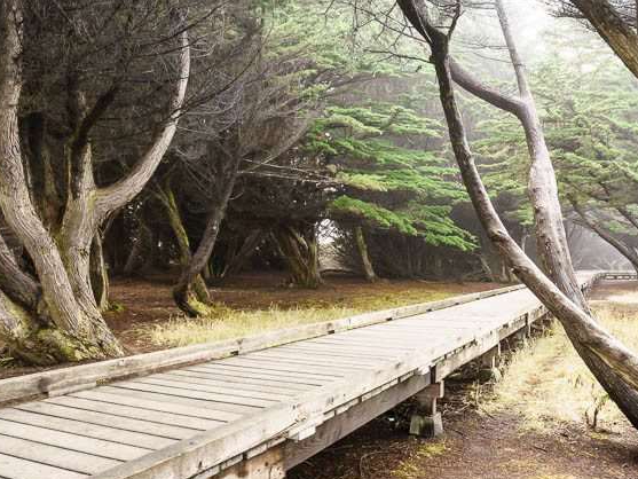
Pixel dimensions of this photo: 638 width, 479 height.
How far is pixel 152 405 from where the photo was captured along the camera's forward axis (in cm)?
332

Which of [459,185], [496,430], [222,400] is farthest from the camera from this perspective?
[459,185]

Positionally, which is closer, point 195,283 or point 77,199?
point 77,199

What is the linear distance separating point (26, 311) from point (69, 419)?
4.17 m

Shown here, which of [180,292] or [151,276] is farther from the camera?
[151,276]

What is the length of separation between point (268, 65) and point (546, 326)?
322 inches

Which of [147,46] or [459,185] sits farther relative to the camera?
[459,185]

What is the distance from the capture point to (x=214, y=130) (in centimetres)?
951

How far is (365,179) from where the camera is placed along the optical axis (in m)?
11.3

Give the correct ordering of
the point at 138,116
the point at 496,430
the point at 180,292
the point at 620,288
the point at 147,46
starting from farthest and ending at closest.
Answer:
the point at 620,288 → the point at 180,292 → the point at 138,116 → the point at 147,46 → the point at 496,430

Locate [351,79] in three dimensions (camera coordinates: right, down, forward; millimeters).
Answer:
(877, -3755, 12170)

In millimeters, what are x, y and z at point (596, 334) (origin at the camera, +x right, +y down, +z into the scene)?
(1786, 606, 2883)

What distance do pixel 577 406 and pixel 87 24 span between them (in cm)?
740

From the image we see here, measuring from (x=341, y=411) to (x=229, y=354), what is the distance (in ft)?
6.26

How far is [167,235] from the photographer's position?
1798cm

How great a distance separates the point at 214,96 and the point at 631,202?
29.5ft

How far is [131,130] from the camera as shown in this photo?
329 inches

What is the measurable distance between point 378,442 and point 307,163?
9074 millimetres

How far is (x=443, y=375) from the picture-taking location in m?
4.82

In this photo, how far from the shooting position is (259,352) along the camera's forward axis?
5.08 meters

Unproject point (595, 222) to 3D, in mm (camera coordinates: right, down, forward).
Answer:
(7903, -491, 13044)

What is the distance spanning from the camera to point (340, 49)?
1100 centimetres

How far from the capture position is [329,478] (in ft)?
12.9
